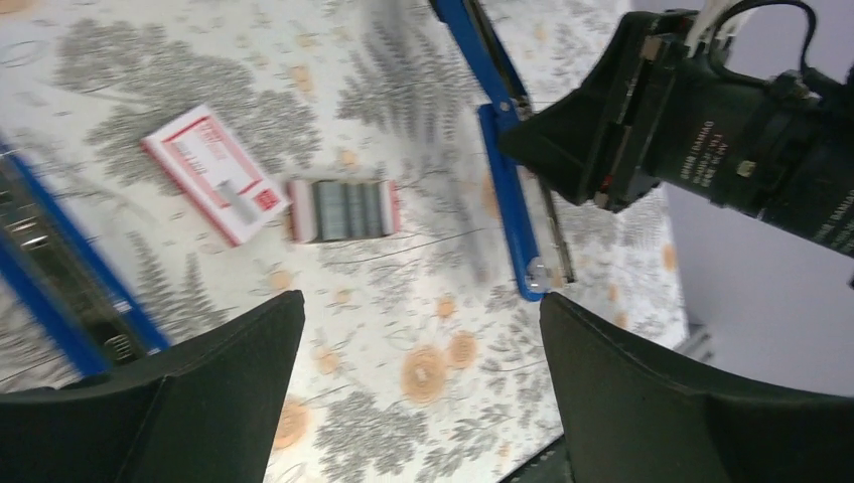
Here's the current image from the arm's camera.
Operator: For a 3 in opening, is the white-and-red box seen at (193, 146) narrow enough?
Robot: Yes.
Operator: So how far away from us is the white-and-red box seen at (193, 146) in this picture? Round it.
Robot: Maybe 9 in.
